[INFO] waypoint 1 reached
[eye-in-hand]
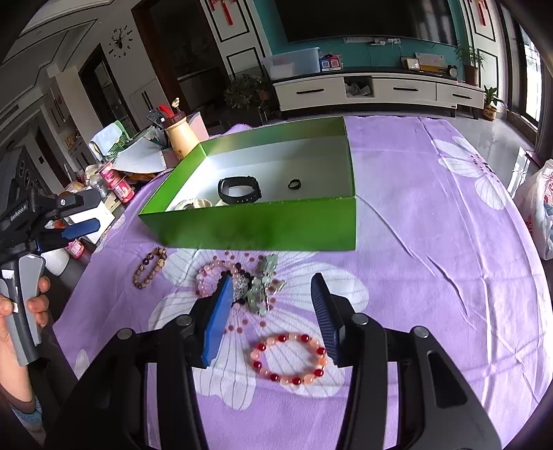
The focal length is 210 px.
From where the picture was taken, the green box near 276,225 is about 8.1 in away.
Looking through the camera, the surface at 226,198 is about 12.3 in away.
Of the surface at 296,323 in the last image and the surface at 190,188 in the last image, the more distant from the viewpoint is the surface at 190,188 in the last image.
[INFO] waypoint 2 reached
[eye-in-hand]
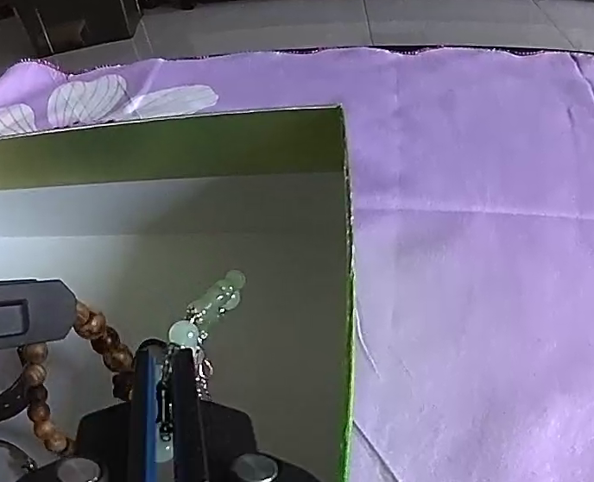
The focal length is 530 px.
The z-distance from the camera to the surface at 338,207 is 10.1 in.
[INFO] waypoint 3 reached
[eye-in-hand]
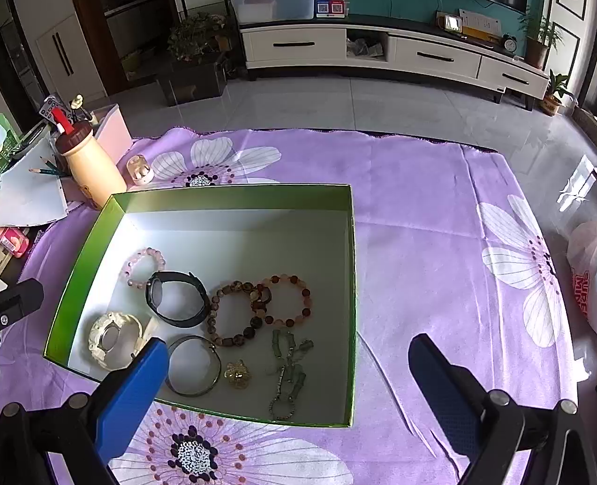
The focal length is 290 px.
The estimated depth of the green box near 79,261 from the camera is 9.4 in.
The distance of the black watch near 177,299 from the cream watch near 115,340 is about 3.3 in.
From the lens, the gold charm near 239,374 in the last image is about 9.0 in away.
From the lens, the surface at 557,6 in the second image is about 60.0 in away.
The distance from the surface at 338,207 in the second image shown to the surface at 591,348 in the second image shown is 5.5 in.
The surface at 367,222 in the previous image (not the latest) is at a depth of 10.9 in.
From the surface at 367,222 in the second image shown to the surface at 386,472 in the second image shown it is 5.2 in.
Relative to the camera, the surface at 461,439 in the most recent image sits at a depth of 2.3 in.
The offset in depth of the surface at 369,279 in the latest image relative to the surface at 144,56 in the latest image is -81.8 in.
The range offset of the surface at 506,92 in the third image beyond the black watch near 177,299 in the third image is 47.2 in.
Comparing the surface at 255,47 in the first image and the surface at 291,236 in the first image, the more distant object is the surface at 255,47 in the first image.
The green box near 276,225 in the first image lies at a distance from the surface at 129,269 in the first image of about 10.6 in.
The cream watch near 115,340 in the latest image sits 9.6 in from the camera.
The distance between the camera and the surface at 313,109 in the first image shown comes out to 65.0 in.
